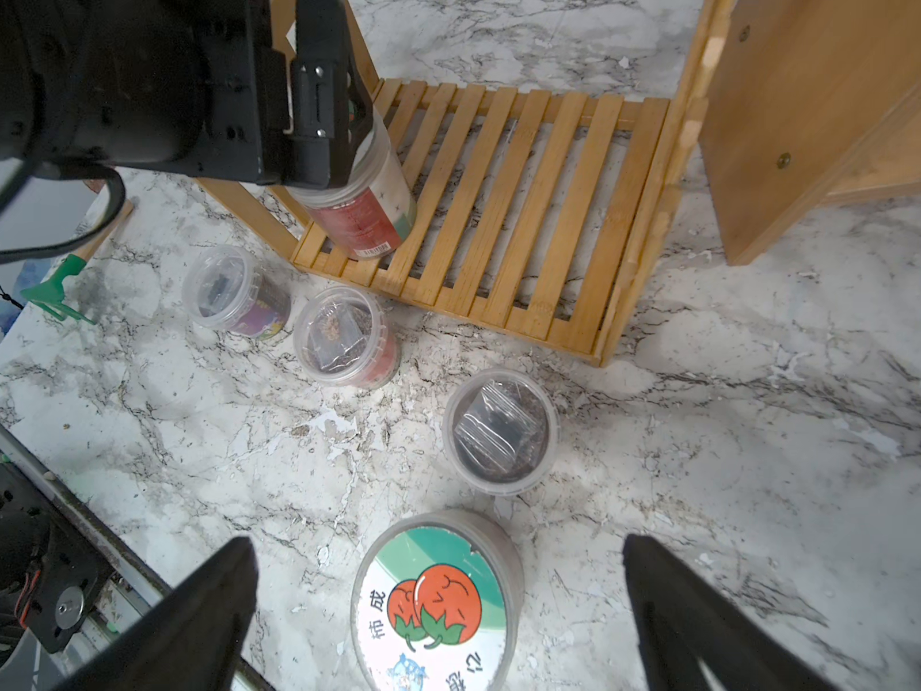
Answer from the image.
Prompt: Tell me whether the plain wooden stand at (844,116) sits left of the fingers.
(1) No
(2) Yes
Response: 1

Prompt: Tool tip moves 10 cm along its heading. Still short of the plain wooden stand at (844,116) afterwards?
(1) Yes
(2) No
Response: 1

